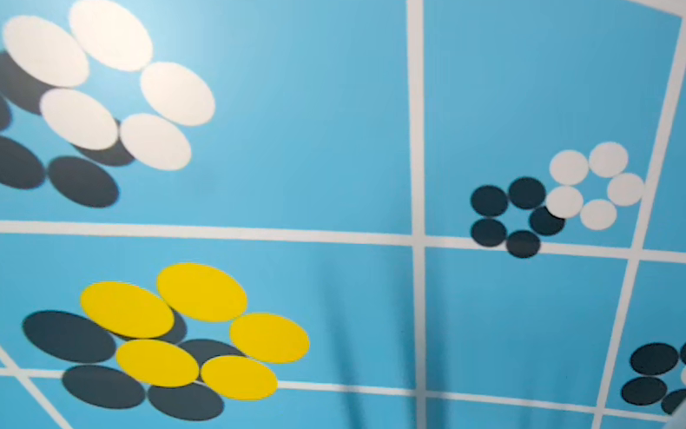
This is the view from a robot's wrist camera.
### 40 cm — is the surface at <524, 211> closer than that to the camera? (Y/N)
Y

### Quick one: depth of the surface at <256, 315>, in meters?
0.280 m

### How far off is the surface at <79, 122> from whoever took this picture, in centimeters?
23.5 cm

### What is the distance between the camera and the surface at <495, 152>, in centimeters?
20.7 cm

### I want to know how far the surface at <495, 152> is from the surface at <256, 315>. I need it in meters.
0.130 m

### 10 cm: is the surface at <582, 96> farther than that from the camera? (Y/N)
Y

